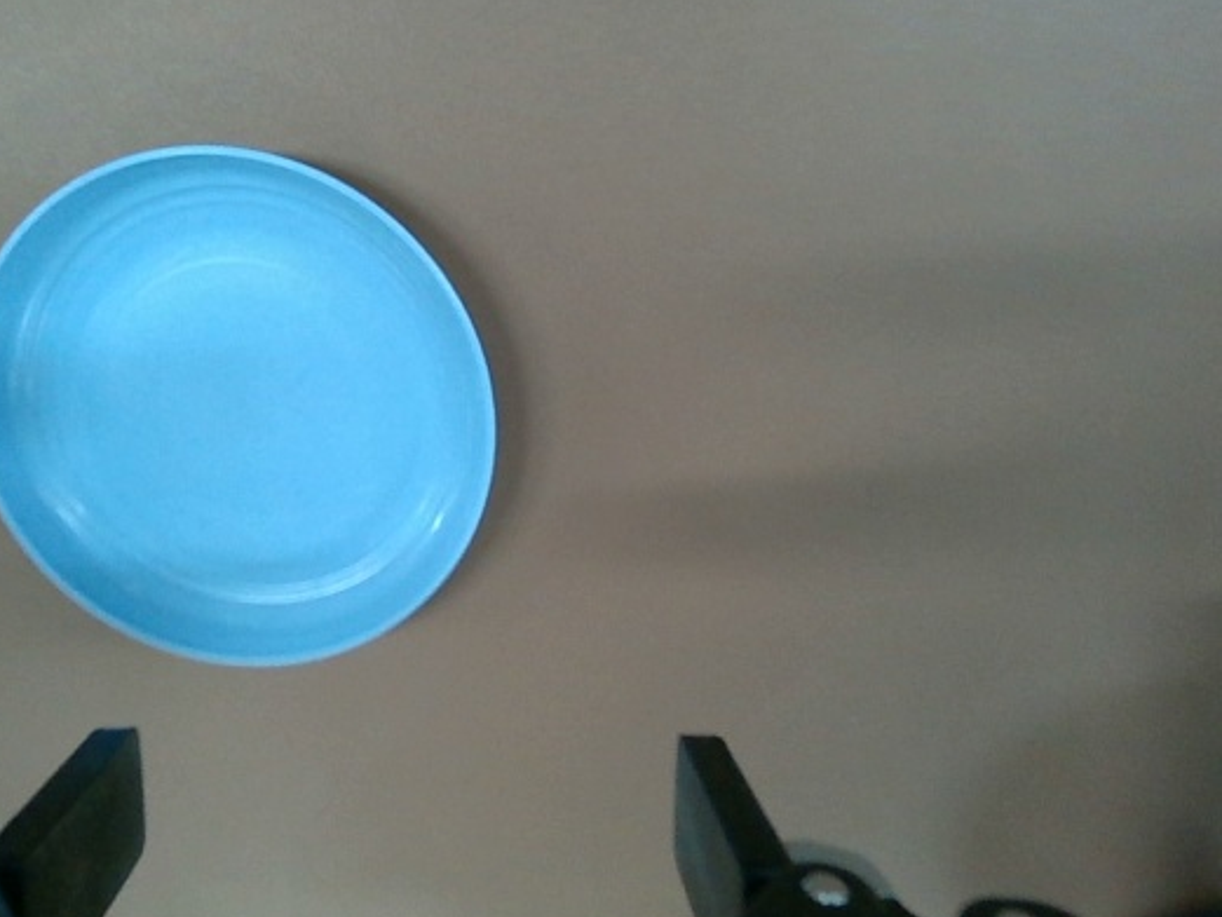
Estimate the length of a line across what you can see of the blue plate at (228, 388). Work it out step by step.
Actual size ≈ 20.1 cm
Edges: (229, 148), (229, 662)
Size in pixels = 662 − 148 = 514 px
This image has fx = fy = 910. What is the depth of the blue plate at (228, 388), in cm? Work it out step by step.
Distance from the camera = focal length × actual size ÷ size in pixels = 910 × 20.1 ÷ 514 = 35.6 cm
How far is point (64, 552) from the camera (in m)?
0.36
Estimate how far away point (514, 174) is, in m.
0.32
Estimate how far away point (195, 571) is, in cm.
37.2
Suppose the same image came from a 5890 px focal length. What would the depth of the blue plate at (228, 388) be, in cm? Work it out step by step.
Distance from the camera = focal length × actual size ÷ size in pixels = 5890 × 20.1 ÷ 514 = 230.3 cm
